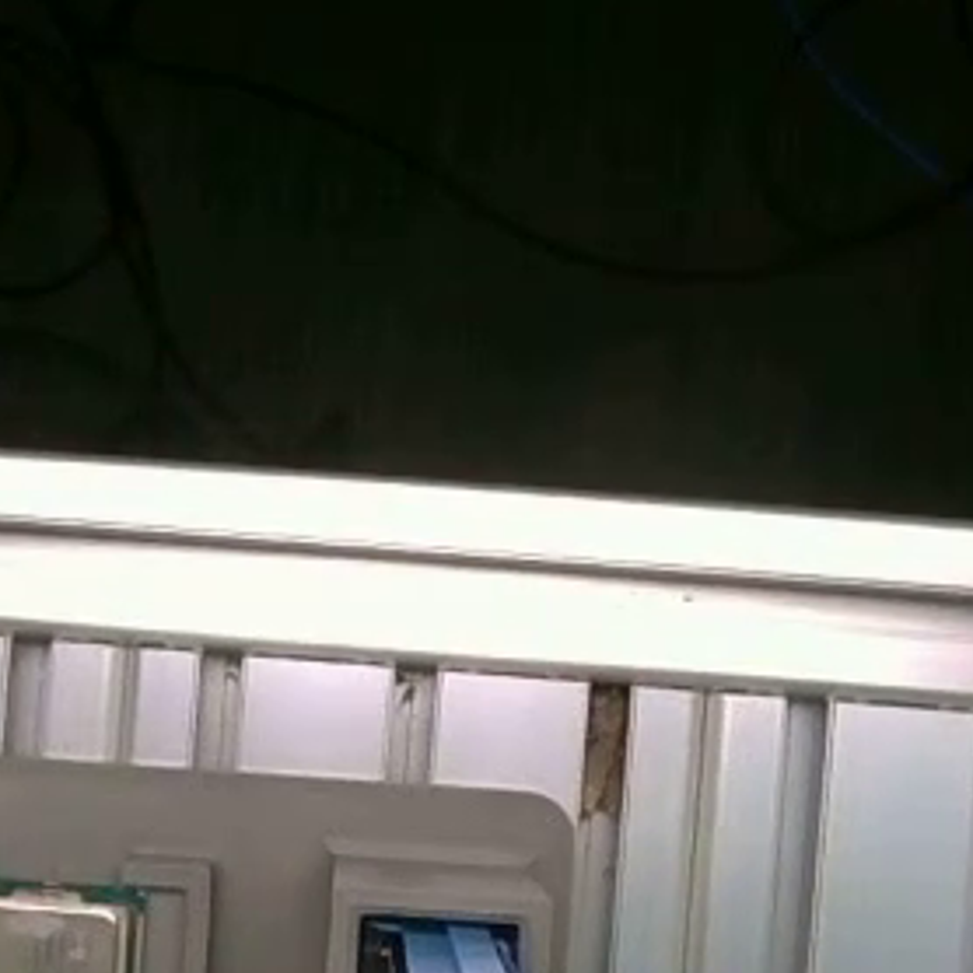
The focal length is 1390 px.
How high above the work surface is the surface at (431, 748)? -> about 0.0 inches
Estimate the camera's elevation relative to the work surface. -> about 11.2 inches
